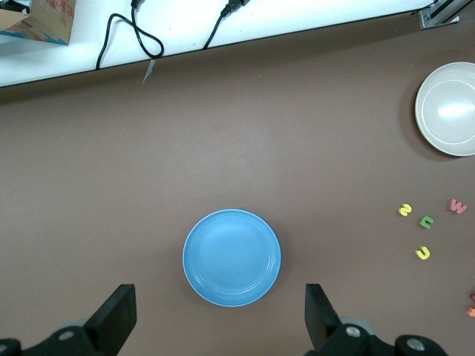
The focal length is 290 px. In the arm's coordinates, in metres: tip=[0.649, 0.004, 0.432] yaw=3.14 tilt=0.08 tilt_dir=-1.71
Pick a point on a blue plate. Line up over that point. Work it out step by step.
Blue plate: pixel (231, 256)
Spot straight below the gripper: (233, 210)
Error right in the picture ≈ -0.005 m
Error up in the picture ≈ -0.099 m
Picture right, in the arm's axes = (cos(yaw), sin(yaw)) = (cos(3.14), sin(3.14)) = (-1.000, 0.002)
Picture up, in the arm's axes = (-sin(yaw), cos(yaw)) = (-0.002, -1.000)
Move = error right · picture right + error up · picture up = -0.005 · (-1.000, 0.002) + (-0.099) · (-0.002, -1.000) = (0.005, 0.099) m
Goal = tip + move = (0.649, 0.004) + (0.005, 0.099) = (0.654, 0.103) m
Length of the move = √(0.005² + 0.099²) = 0.099 m
Lined up already (within 0.02 m)? 0.099 ≥ 0.02, so no
